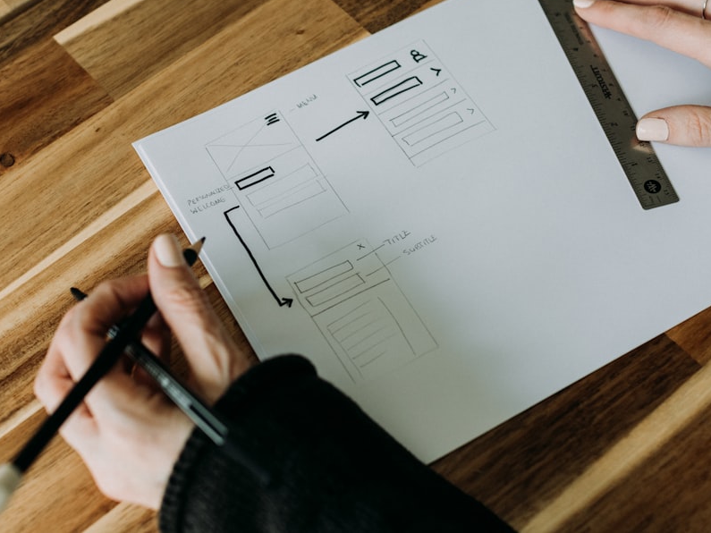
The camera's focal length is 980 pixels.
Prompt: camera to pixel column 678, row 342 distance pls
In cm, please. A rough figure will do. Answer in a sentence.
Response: Along the camera's viewing axis, pixel column 678, row 342 is 53 cm out.

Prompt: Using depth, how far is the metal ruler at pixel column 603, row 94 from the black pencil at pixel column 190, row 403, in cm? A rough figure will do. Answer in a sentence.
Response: As the crow flies, the metal ruler at pixel column 603, row 94 to the black pencil at pixel column 190, row 403 is 32 cm.

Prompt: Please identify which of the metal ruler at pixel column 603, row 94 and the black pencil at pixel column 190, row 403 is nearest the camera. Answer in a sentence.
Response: Between the black pencil at pixel column 190, row 403 and the metal ruler at pixel column 603, row 94, the nearer to the camera turns out to be the black pencil.

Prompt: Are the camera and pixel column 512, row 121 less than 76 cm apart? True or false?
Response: True

